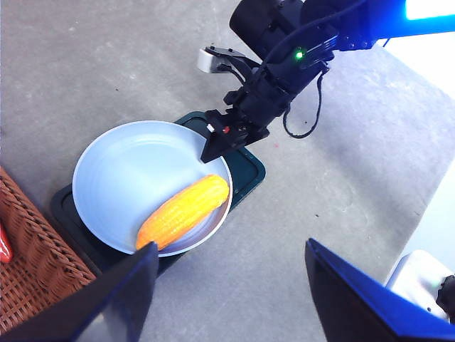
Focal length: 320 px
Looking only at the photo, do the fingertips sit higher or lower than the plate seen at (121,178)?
lower
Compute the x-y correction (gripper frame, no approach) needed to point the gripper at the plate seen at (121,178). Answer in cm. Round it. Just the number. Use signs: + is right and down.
-15, 9
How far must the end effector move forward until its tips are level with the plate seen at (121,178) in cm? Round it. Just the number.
31
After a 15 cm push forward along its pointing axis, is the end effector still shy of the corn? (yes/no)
yes
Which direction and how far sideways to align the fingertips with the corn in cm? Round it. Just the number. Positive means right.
-6
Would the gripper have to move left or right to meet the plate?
left
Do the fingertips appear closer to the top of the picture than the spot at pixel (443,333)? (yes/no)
yes
